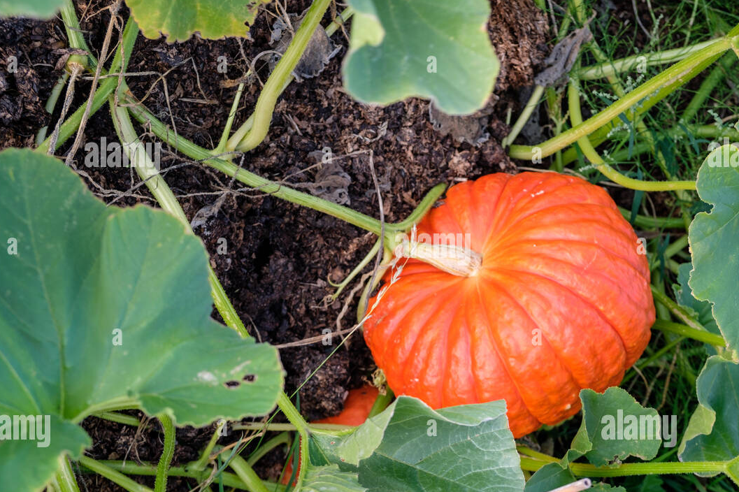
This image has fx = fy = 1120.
Q: Tell me the width of the thick green stalk at (x=632, y=468) in the real world. Tell me briefly.
A: About 1.1 cm.
Q: how wide the pumpkin stem at (x=438, y=254) is? Tell me briefly.
A: 2.2 cm or so.
Q: Judging from the image, how far is the hairy stem at (x=163, y=483) from the orange pumpkin at (x=514, y=298)? Tell me briefly.
A: 33.3 cm
Q: narrower than 54 cm, the orange pumpkin at (x=514, y=298)?
A: yes
Q: How wide does the green vine stem at (x=274, y=186) measure? Tell me briefly.
A: Something like 1.1 cm.
